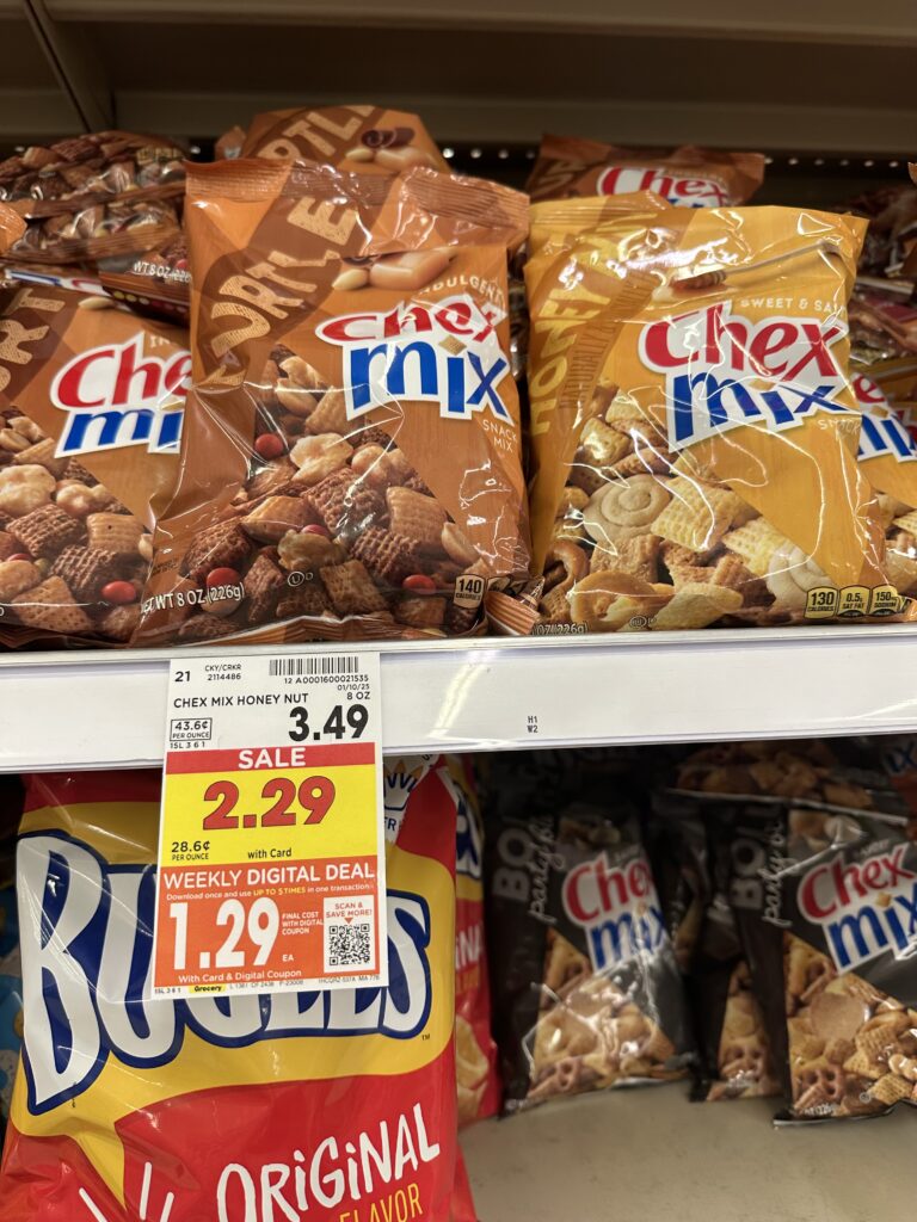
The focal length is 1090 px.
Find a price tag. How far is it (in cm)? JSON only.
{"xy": [270, 827], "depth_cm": 40.5}
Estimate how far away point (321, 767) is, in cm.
40.9
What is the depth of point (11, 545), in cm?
47.8
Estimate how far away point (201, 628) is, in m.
0.454
